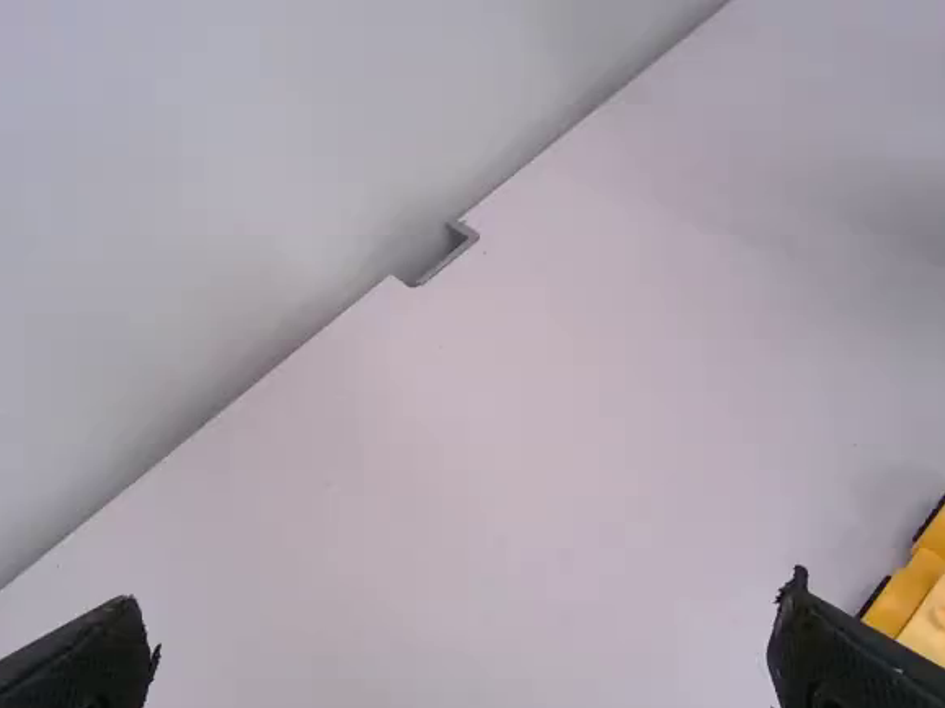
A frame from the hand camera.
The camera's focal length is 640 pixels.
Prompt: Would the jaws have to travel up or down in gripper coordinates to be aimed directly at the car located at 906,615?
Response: It's down in the gripper's frame.

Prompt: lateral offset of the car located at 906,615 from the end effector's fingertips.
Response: From here, 0.166 m right.

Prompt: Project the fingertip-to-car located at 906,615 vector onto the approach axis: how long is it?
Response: Roughly 0.104 m ahead of the tips.

